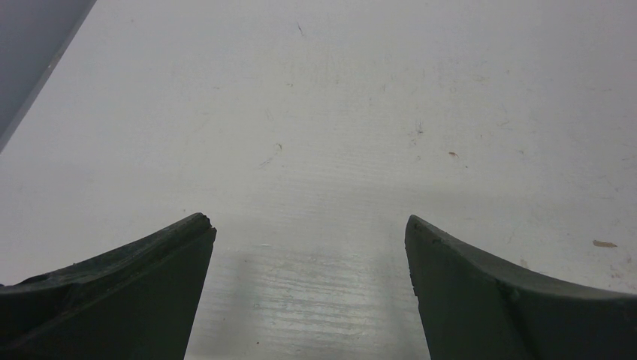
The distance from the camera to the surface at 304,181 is 20.6 cm.
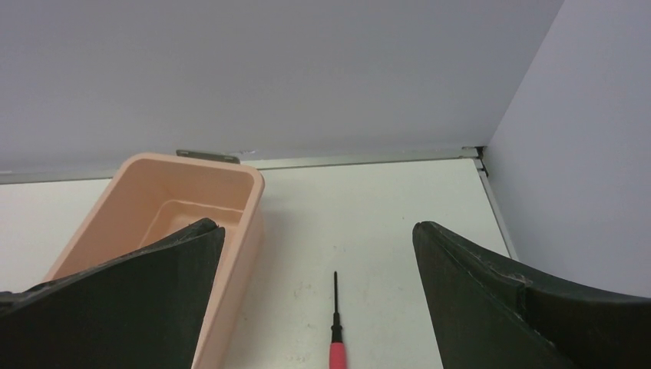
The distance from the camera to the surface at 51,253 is 55.7 cm.
